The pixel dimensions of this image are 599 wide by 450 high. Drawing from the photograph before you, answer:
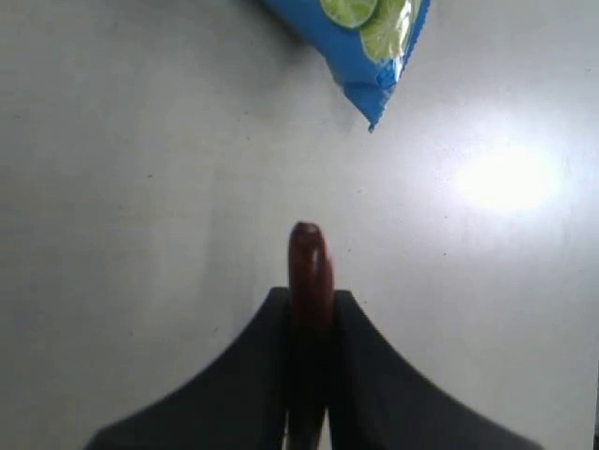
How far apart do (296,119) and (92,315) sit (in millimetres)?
97

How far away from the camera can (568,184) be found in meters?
0.386

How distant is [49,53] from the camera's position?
4.65 inches

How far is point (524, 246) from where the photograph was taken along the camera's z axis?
328 mm

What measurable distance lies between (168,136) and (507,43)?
0.844ft

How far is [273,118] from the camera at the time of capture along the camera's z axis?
0.554ft

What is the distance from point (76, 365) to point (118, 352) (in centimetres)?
1.1

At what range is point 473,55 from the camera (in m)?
0.274

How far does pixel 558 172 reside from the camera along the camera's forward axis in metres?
0.370

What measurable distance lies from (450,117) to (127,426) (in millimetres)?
238

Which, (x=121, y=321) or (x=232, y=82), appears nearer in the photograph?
(x=121, y=321)

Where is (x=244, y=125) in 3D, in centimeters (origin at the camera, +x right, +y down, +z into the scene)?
(-1.9, -2.8, 16.0)

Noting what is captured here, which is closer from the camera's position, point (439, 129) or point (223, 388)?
point (223, 388)

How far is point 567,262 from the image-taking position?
0.389 meters

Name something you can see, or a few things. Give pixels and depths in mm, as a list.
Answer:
- reddish-brown wooden spoon [309, 267]: 94 mm

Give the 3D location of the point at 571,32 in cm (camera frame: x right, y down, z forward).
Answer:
(22.8, -14.5, 38.9)

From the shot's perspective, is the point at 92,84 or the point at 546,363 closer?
the point at 92,84

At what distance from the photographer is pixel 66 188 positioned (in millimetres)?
121
